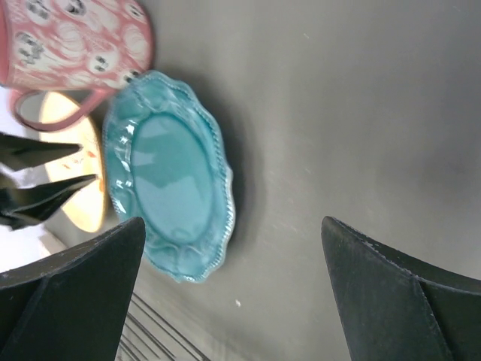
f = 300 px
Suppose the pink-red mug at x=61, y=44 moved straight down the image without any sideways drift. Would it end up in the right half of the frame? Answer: no
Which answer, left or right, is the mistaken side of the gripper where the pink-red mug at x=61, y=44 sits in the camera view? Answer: right
